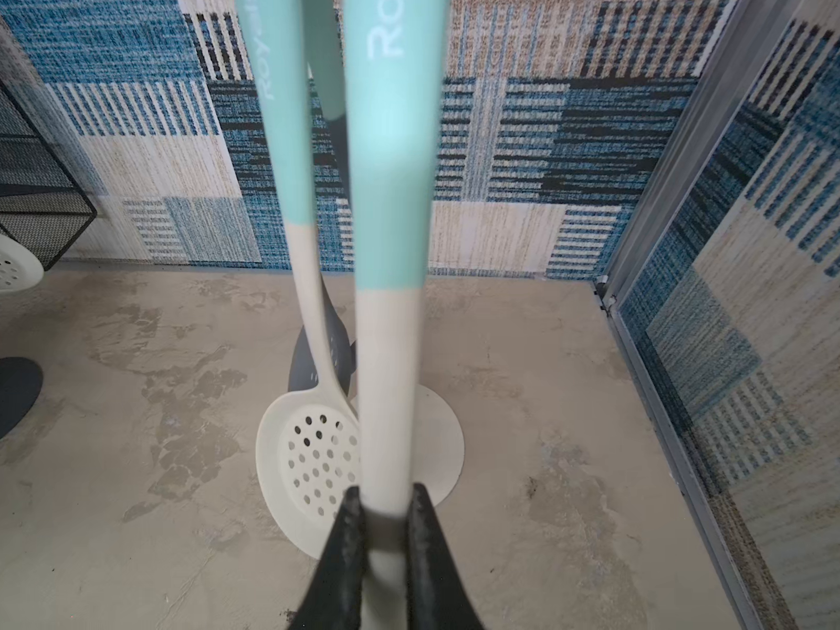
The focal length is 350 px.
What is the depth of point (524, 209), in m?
0.502
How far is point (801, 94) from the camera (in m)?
0.298
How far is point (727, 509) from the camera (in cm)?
35.9
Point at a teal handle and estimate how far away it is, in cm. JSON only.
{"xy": [395, 31], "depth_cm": 5.6}
